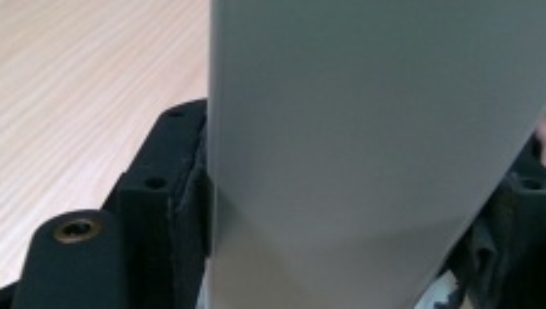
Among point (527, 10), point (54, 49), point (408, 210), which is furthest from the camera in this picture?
point (54, 49)

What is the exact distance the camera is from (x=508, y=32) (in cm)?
6.2

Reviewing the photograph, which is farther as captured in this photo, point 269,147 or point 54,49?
point 54,49

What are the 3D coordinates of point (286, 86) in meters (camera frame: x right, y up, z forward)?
(0.002, 0.009, 0.070)

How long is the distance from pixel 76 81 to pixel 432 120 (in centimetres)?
39.6

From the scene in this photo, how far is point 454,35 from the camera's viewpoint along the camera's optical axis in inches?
2.46

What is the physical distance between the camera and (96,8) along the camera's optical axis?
0.494 meters

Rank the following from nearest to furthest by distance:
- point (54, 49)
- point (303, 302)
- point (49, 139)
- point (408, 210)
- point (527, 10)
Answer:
point (527, 10) < point (408, 210) < point (303, 302) < point (49, 139) < point (54, 49)

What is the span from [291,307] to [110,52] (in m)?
0.386

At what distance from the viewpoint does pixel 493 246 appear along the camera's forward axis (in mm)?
82

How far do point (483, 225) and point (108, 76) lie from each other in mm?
388

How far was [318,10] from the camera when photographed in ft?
0.204

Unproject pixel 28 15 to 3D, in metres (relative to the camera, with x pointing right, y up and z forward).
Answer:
(-0.224, 0.128, 0.476)

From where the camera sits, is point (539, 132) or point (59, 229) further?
point (539, 132)

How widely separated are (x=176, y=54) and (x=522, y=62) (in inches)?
16.40

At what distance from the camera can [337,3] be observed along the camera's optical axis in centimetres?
6.1

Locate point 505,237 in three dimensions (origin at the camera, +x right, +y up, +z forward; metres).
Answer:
(0.035, -0.012, 0.079)

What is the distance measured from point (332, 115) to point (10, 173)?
33.3cm

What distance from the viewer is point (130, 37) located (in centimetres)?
46.9

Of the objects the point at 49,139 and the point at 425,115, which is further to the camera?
the point at 49,139

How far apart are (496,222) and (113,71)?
1.300 feet

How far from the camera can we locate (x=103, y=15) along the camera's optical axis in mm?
487

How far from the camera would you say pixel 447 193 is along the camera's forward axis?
8.2 cm
